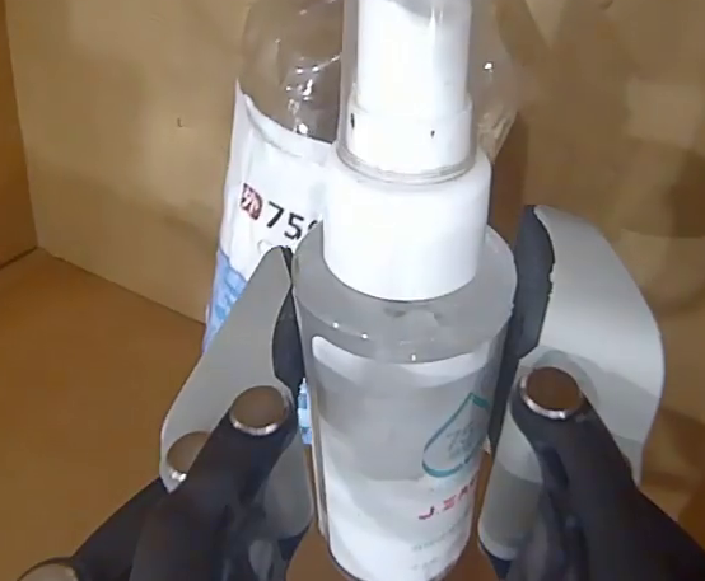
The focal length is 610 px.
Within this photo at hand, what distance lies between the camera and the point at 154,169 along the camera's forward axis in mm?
232

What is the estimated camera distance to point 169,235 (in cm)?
24.6

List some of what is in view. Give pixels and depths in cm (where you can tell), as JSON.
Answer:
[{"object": "larger clear bottle", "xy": [281, 73]}, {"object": "small spray bottle", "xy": [398, 212], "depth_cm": 8.3}]

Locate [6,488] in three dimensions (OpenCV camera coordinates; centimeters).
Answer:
(-10.5, 6.0, 19.4)

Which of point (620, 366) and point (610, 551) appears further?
point (620, 366)

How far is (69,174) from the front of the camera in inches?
9.92

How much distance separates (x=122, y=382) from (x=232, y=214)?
0.111 meters

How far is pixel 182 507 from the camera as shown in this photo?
7.7cm

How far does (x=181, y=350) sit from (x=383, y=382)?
0.169m

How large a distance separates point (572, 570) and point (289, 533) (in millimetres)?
41

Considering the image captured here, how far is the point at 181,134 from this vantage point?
218 millimetres

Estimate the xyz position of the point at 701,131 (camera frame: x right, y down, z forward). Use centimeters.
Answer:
(8.7, -4.0, 14.4)

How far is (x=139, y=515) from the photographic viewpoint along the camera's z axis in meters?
0.084

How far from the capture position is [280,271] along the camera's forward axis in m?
0.114

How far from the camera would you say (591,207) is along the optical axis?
0.167 meters

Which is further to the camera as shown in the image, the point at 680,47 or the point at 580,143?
the point at 580,143
